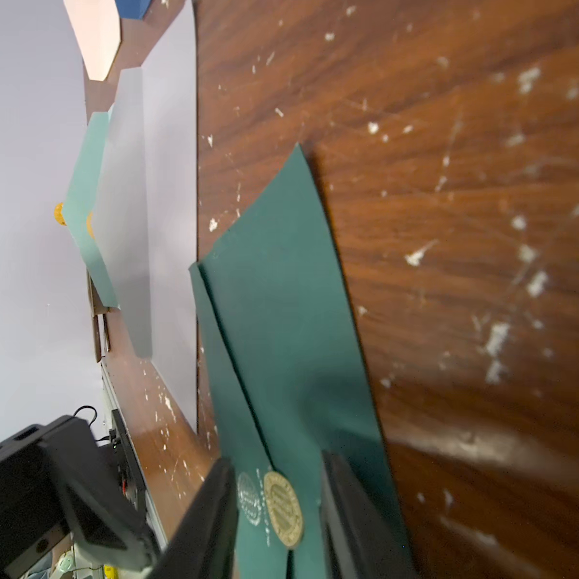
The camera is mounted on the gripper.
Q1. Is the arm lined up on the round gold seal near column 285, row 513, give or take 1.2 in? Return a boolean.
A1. False

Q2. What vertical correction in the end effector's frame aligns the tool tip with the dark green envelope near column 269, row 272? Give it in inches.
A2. Go 1.5 in up.

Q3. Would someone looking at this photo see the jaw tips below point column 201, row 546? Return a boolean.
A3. False.

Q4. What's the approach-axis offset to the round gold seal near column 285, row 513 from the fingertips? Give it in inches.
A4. Looks like 0.6 in.

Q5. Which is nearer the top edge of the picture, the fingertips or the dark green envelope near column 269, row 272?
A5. The dark green envelope near column 269, row 272 is nearer the top of the picture than the fingertips.

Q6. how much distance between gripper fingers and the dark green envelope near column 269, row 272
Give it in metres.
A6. Something like 0.064 m.

